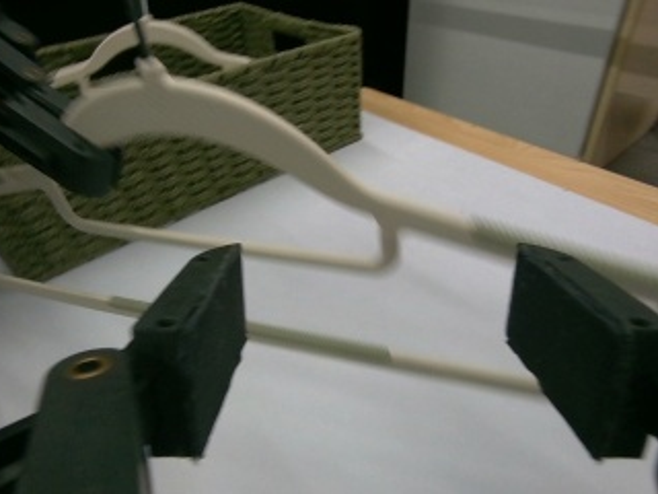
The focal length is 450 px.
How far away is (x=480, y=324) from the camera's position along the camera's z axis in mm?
304

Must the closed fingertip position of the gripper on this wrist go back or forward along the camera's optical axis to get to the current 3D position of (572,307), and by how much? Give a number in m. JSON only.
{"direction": "back", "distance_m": 0.035}

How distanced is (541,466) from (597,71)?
1.388 meters

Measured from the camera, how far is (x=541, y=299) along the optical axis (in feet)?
0.284

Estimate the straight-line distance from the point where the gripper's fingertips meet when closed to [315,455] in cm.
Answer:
17.1

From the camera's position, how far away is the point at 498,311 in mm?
311

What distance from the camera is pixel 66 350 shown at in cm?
31.6

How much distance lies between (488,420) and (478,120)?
5.131 ft

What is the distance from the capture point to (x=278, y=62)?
1.370 ft

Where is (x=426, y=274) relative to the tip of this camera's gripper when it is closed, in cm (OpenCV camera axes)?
(6.5, 1.5, 23.4)

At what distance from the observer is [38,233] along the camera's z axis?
35.6 cm

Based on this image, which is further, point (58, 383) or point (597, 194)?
point (597, 194)

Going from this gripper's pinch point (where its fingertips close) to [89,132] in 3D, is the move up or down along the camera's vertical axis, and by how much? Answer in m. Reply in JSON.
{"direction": "up", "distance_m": 0.050}

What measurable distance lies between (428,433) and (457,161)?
1.017 ft

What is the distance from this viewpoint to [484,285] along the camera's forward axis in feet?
1.088

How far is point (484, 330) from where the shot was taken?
29.9cm

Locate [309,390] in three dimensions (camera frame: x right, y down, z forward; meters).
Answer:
(-0.012, 0.088, 0.276)

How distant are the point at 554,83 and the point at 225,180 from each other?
51.86 inches

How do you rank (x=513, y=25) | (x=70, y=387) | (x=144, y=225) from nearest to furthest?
(x=70, y=387), (x=144, y=225), (x=513, y=25)

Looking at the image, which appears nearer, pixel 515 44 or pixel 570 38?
pixel 570 38

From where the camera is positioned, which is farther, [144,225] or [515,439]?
[144,225]

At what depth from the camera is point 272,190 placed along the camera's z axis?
458mm

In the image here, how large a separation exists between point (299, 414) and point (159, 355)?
212 millimetres

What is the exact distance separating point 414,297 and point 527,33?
1.366m

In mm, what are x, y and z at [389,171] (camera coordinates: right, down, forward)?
(64, -79, 468)

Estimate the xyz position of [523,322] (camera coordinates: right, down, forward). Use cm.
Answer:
(4.1, 1.6, 9.4)

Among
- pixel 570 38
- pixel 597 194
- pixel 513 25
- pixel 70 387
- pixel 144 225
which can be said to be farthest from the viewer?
pixel 513 25
